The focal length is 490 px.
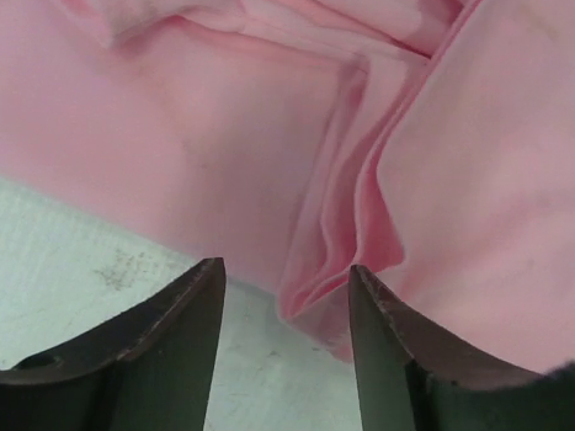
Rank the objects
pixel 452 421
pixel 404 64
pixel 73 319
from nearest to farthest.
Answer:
1. pixel 452 421
2. pixel 404 64
3. pixel 73 319

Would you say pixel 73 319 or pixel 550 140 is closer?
pixel 550 140

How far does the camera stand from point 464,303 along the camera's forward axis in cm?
16.8

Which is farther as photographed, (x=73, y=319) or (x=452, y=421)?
(x=73, y=319)

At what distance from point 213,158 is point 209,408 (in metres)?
0.100

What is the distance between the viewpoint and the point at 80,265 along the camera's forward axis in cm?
18.8

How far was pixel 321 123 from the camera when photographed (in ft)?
0.575

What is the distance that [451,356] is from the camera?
7.7 cm

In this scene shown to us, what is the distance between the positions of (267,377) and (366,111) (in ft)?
0.361

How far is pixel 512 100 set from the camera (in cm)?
16.4

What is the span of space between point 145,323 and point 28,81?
130 millimetres

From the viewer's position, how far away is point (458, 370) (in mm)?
69

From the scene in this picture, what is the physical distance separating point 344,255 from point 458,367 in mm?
92

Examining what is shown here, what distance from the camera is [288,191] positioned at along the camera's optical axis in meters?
0.179

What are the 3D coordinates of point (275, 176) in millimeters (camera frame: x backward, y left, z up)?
(-179, 4, 14)

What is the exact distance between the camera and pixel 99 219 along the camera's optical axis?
186 millimetres

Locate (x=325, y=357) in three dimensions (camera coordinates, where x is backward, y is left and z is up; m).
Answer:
(-0.193, -0.015, -0.057)

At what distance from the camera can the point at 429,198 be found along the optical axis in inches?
6.36

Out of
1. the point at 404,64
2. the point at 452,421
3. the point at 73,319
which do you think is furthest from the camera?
the point at 73,319

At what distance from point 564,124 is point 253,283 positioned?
12.6 centimetres

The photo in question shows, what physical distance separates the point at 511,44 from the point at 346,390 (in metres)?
0.143

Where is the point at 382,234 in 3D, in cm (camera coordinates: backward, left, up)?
(-15.8, -3.1, -0.6)

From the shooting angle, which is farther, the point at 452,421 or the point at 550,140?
the point at 550,140
